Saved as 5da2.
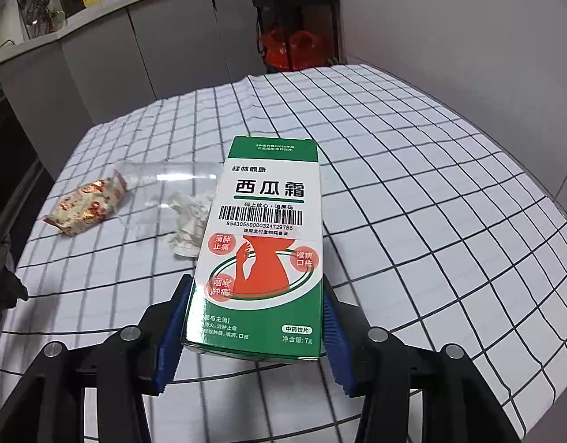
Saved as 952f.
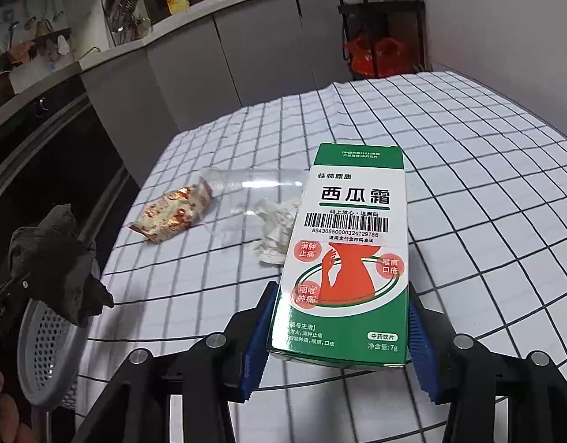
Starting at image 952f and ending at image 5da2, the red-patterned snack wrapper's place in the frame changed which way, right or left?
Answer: Left.
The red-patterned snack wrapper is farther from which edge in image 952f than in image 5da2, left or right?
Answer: Left.
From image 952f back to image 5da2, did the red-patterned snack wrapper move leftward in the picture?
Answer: Yes.
